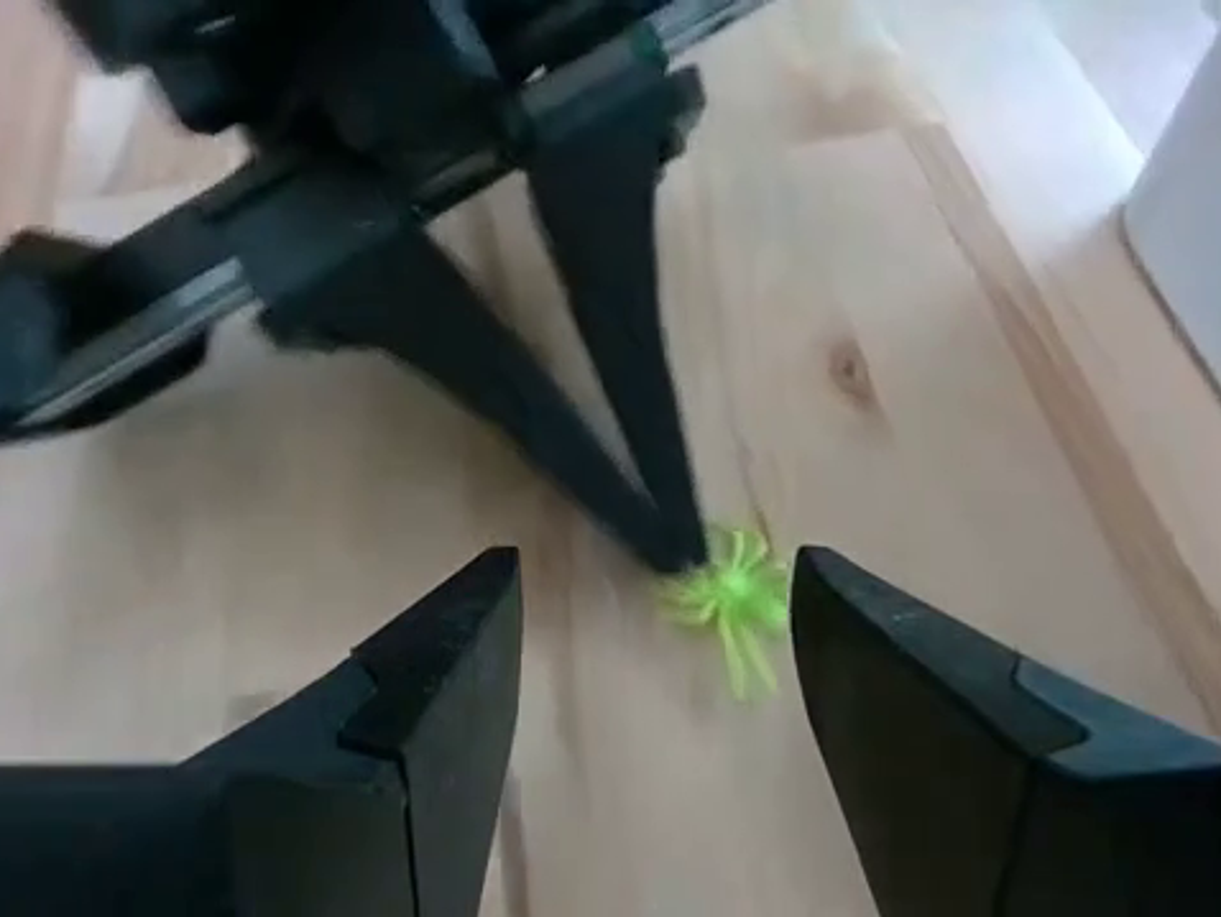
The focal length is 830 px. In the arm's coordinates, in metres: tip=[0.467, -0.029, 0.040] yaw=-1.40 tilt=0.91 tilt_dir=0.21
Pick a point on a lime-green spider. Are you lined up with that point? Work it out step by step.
Lime-green spider: at (731, 596)
Where the gripper would land, going straight down: (669, 686)
Offset right in the picture ≈ 0.012 m
Offset up in the picture ≈ 0.016 m
Picture right, in the arm's axes = (cos(yaw), sin(yaw)) = (cos(-1.40), sin(-1.40)) = (0.170, -0.985)
Picture up, in the arm's axes = (-sin(yaw), cos(yaw)) = (0.985, 0.170)
Move = offset right × picture right + offset up × picture up = 0.012 × (0.170, -0.985) + 0.016 × (0.985, 0.170) = (0.018, -0.009) m
New position = tip + move = (0.467, -0.029) + (0.018, -0.009) = (0.485, -0.038) m
Length of the move = √(0.018² + (-0.009)²) = 0.02012 m
Lined up (within 0.02 m)? 0.02012 ≥ 0.02, so no
